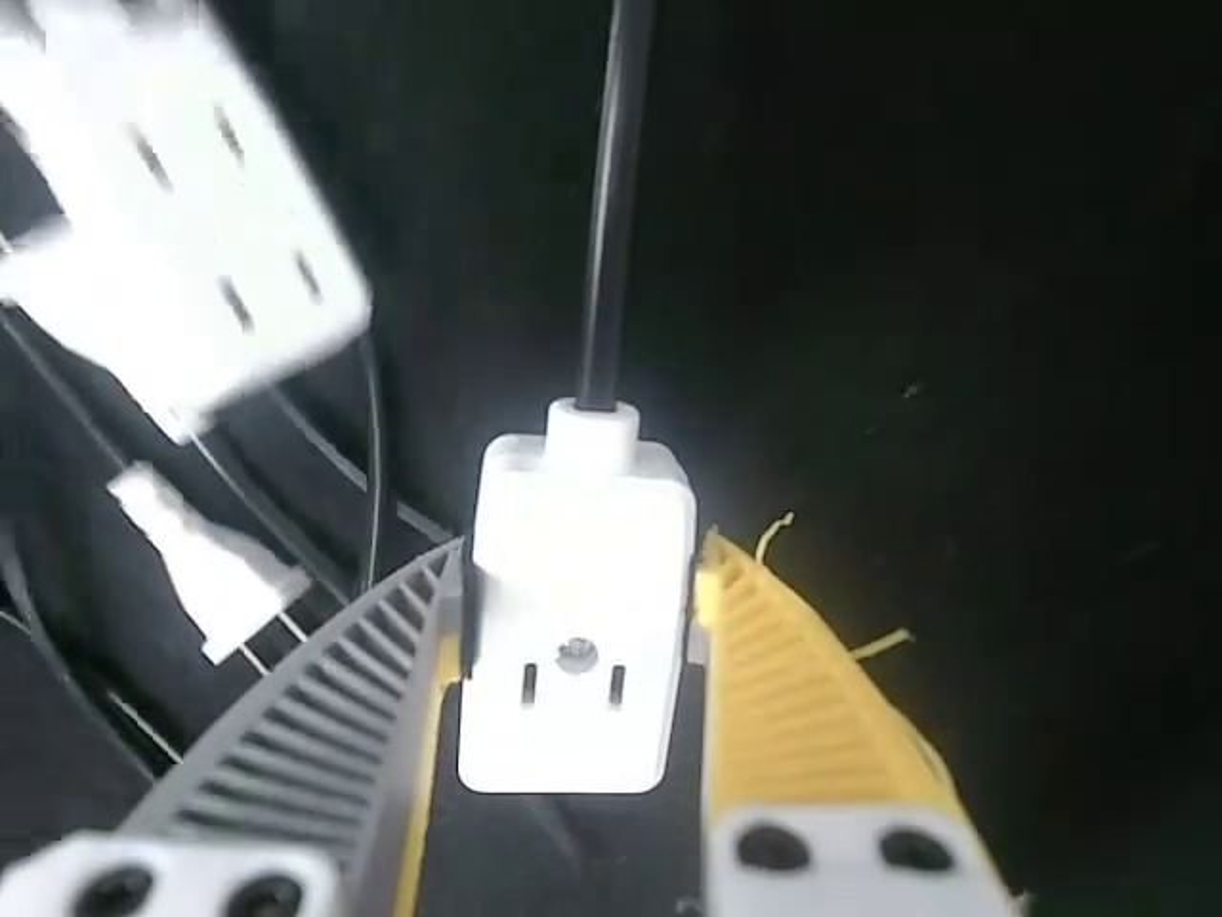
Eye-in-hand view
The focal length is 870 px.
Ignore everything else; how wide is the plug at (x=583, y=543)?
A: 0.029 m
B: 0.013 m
A
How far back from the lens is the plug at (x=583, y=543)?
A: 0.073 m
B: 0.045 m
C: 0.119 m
C
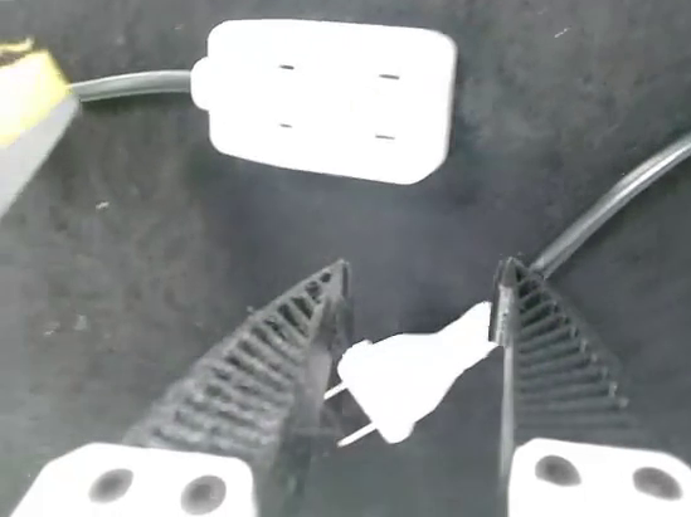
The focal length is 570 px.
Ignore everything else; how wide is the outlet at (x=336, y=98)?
0.030 m
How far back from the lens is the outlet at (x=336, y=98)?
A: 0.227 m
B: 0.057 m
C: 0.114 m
C
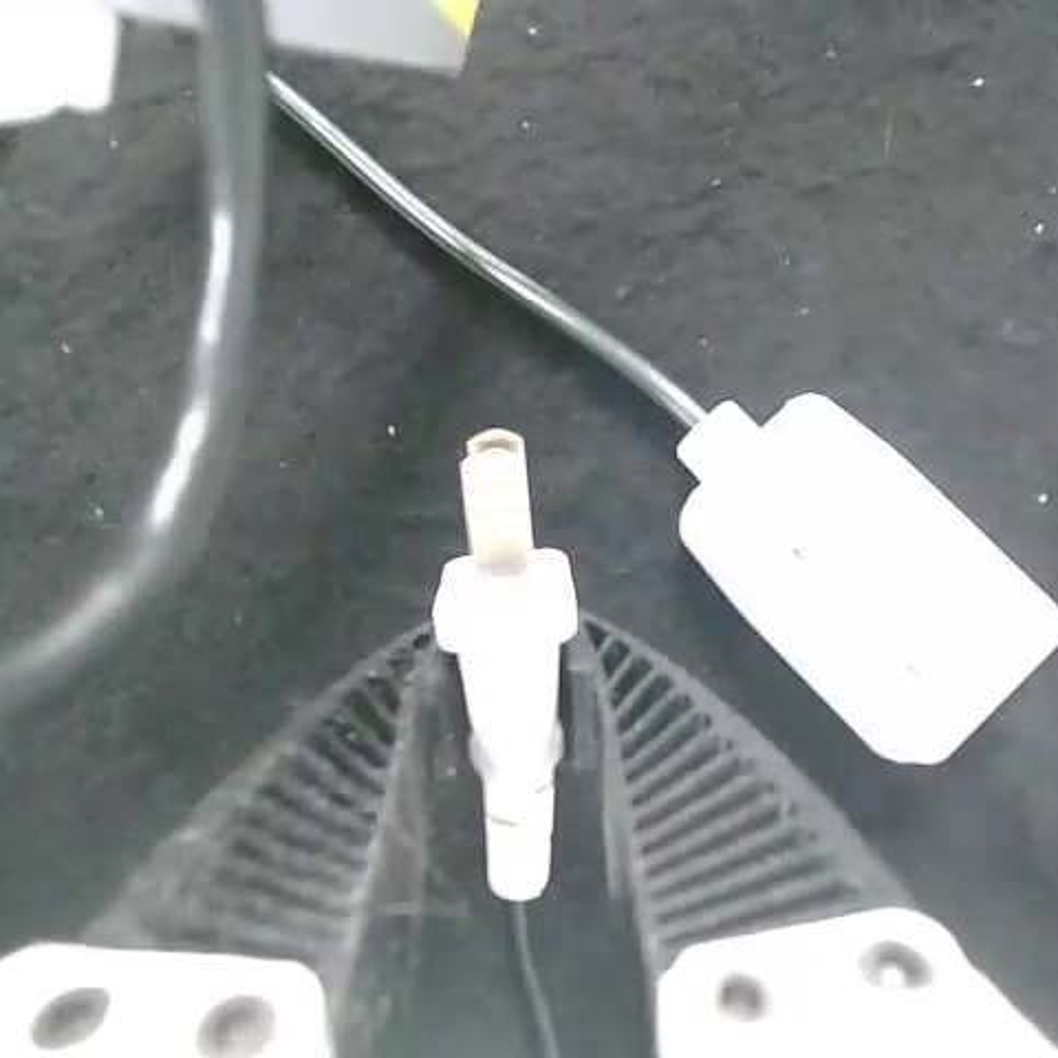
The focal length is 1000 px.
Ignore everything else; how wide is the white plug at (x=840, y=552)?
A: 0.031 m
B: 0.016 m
A
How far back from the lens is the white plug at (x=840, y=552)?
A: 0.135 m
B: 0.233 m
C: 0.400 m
A
